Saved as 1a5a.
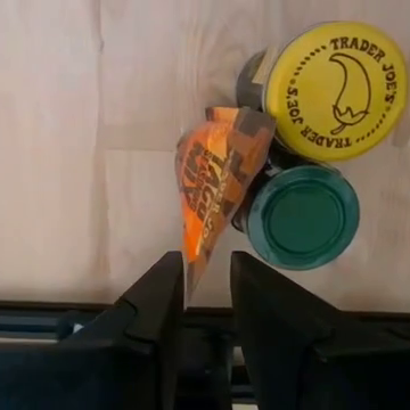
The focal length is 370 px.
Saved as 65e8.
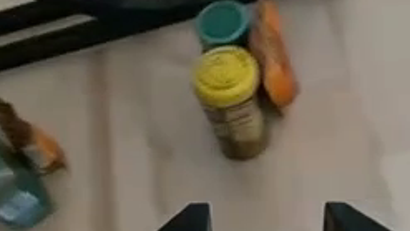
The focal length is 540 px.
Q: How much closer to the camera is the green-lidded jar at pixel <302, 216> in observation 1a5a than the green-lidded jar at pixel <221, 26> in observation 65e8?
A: 0.288 metres
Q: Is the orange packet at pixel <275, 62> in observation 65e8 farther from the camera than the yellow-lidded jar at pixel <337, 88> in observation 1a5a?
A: yep
